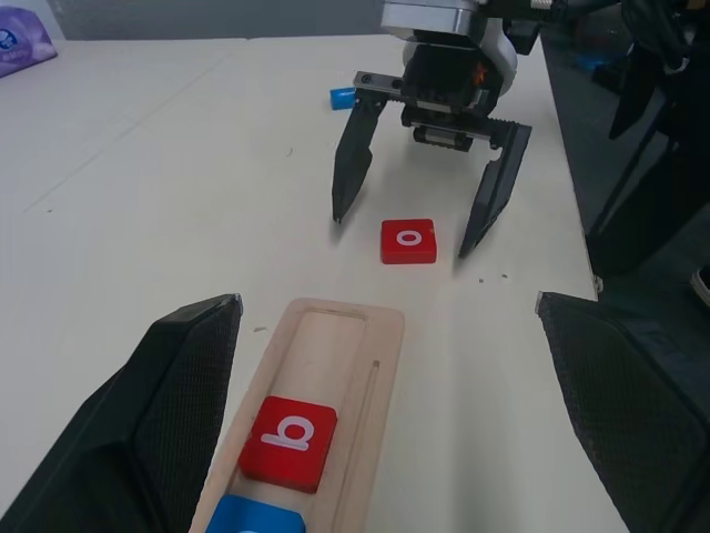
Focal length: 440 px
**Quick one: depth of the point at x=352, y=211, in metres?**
0.288

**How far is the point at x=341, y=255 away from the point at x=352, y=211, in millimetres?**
44

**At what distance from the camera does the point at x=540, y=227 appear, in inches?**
10.6

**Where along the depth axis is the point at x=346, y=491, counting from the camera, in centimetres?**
15.9

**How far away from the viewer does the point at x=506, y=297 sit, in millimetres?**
230

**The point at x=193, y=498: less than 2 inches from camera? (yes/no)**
No.

